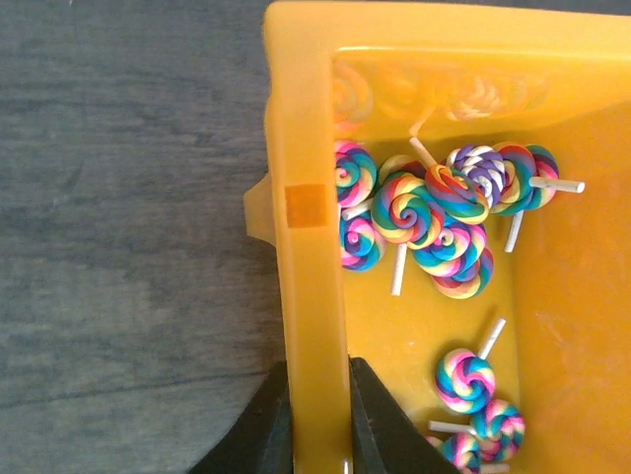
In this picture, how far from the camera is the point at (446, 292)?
The point at (446, 292) sits about 150 mm away.

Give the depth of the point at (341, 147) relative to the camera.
Maybe 135 mm.

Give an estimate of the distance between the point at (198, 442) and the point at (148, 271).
Approximately 65 mm.

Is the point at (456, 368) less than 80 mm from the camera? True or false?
False.

